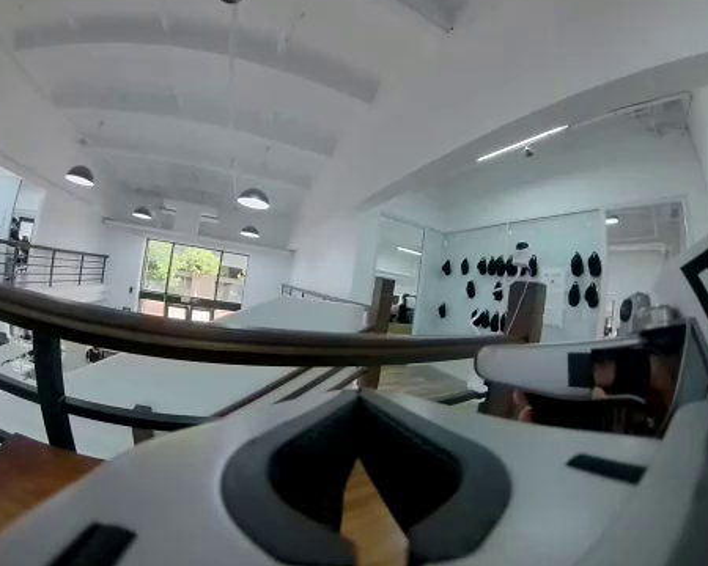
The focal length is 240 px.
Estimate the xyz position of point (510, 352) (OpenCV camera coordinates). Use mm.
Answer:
(91, 41, 120)

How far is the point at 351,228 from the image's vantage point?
329.3 cm

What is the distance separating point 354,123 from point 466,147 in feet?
7.669

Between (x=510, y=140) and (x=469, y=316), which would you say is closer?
(x=510, y=140)

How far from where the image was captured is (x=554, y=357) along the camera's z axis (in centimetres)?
9.8

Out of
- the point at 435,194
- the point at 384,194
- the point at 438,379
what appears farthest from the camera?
the point at 435,194

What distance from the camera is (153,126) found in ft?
8.590

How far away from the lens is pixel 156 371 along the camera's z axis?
1.496 metres

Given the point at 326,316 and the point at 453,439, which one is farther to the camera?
the point at 326,316

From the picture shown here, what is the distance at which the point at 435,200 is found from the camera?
372.5 centimetres

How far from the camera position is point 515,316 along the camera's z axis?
98.1 centimetres

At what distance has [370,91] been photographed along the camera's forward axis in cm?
249.8

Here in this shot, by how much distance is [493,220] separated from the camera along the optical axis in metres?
3.036

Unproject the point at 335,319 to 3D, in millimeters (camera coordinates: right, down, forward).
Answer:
(-165, 339, 2131)

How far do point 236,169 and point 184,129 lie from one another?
50.44 inches

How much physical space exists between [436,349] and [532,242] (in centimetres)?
282.1

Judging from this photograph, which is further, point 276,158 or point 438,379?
point 276,158

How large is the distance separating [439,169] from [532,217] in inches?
67.71

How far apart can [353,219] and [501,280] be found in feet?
7.318

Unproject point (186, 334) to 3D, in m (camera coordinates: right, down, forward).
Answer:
(-0.321, 0.100, 0.392)

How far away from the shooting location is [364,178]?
270.4cm

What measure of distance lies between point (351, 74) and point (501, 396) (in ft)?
10.891

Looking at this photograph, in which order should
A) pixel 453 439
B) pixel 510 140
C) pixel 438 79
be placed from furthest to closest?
pixel 438 79
pixel 510 140
pixel 453 439
